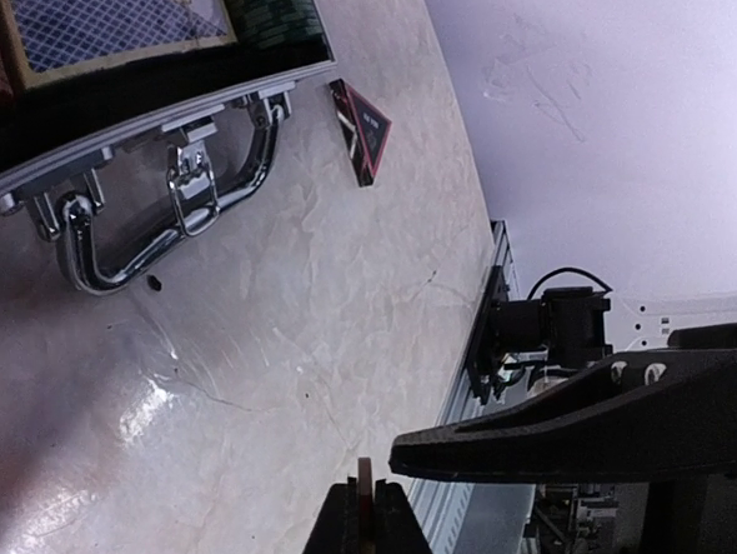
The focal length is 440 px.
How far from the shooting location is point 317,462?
20.8 cm

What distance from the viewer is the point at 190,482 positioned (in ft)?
0.462

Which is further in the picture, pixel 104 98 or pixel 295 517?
pixel 295 517

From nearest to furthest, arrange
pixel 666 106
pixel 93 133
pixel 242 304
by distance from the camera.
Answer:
1. pixel 93 133
2. pixel 242 304
3. pixel 666 106

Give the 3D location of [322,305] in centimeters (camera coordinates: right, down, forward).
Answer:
(-2.4, 1.5, 22.7)

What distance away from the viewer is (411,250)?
13.30 inches

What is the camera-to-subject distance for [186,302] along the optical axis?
0.498 feet

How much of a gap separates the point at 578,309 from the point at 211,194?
1.308ft

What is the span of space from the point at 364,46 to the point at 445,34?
0.307m

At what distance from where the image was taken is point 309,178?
0.227 m

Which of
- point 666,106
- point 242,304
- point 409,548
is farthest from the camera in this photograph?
point 666,106

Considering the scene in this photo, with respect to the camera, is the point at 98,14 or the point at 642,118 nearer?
the point at 98,14

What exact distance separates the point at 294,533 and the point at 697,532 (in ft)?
0.563

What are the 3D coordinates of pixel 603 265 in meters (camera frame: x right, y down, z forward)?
(0.380, -0.019, 0.644)

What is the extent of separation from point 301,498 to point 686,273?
0.693m

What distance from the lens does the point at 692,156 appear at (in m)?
0.499

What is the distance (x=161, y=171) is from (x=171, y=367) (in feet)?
0.228

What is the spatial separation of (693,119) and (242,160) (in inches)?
23.92

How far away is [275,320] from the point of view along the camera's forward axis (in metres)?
0.194

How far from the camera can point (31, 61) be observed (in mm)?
79

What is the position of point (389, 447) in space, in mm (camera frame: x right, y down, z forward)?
(14, 111, 275)

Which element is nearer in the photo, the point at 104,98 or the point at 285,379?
the point at 104,98

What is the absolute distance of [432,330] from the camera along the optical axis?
359mm
